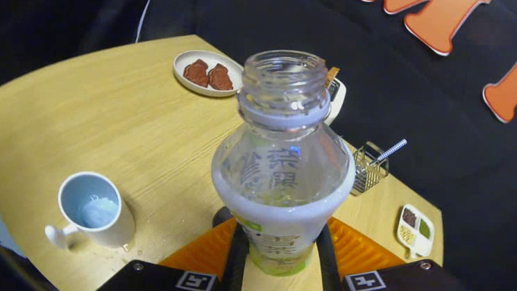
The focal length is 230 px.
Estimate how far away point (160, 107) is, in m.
0.414
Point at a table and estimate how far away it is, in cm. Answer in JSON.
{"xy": [112, 110], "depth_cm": 34.7}
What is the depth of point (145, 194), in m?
0.274
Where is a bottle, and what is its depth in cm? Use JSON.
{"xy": [282, 172], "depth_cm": 7.8}
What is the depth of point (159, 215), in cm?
26.1
